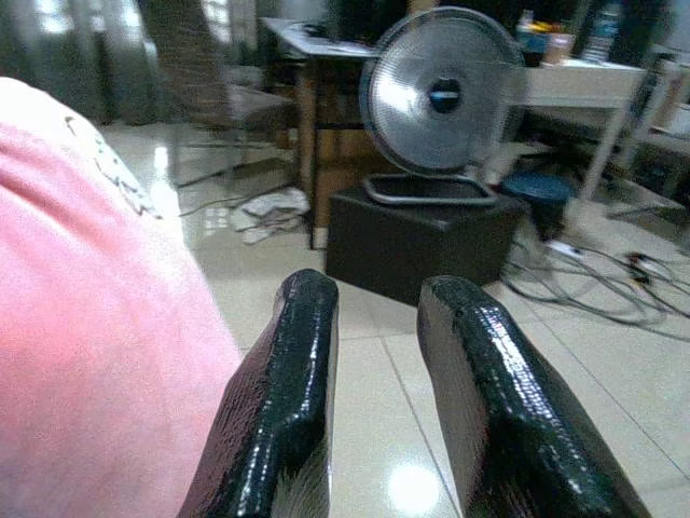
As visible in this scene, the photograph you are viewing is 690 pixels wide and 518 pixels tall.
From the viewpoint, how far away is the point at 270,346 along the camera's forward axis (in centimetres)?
6.8

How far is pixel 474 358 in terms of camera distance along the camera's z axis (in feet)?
0.217

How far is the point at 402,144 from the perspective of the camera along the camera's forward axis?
1.209 metres

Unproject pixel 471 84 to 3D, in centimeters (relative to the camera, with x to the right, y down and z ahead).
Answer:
(33.1, -44.2, 114.7)

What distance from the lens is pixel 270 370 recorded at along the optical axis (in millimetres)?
63

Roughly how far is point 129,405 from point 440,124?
1147mm

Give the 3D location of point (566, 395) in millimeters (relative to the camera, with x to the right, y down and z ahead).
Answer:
(31, 20, 62)

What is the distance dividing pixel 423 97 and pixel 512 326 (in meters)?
1.202

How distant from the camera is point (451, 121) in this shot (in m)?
1.182

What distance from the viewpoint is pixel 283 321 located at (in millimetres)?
73

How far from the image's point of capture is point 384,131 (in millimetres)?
1206

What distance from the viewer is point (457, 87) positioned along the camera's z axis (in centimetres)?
112.6

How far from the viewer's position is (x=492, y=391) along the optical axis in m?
0.062

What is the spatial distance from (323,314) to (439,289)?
0.095 ft

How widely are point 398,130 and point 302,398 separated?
120.7 cm

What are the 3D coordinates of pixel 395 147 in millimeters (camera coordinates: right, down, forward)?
(137, -293, 1213)
